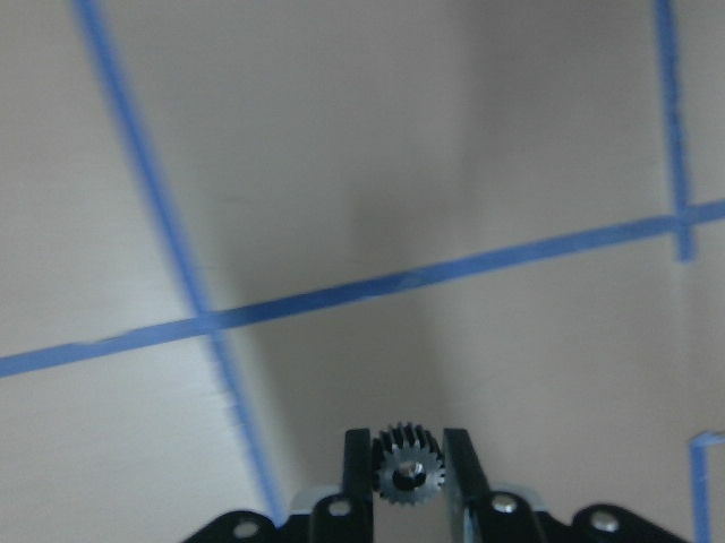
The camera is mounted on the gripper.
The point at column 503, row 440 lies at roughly 29 cm from the camera.
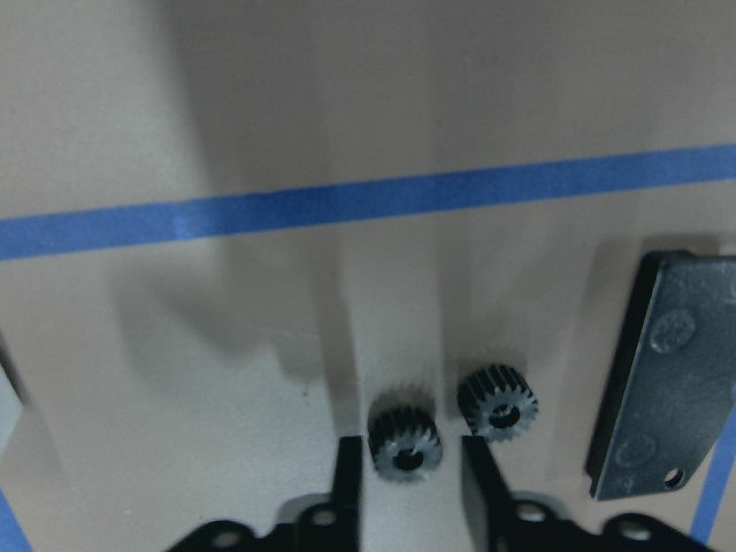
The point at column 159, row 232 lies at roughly 13 cm from the camera.
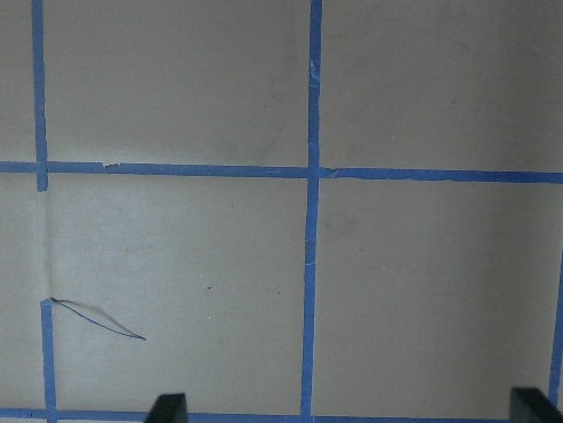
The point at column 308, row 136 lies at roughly 48 cm from the camera.
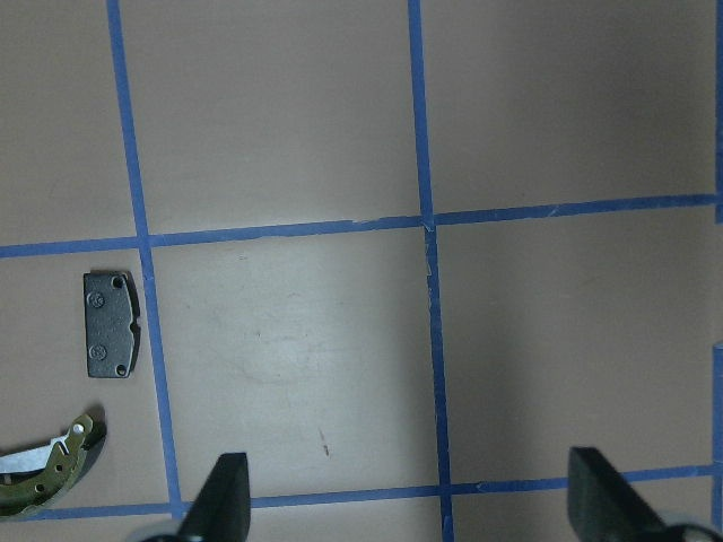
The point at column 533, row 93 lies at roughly 42 cm from the camera.
